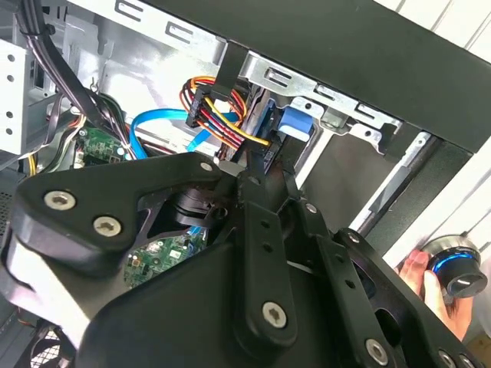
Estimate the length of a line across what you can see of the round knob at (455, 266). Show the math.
Real span ~ 7.7 cm
Opposite edges: (444, 235), (466, 297)
Span in the image = sqrt((466 - 444)**2 + (297 - 235)**2) = 66 px
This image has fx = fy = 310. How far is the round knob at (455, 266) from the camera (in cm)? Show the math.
Distance from the camera = focal length * real span / span in the image = 310 * 7.7 / 66 = 36.2 cm
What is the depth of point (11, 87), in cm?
15.1
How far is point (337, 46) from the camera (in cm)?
12.8
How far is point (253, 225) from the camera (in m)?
0.09
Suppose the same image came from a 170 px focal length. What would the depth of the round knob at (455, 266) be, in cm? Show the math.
Distance from the camera = focal length * real span / span in the image = 170 * 7.7 / 66 = 19.8 cm
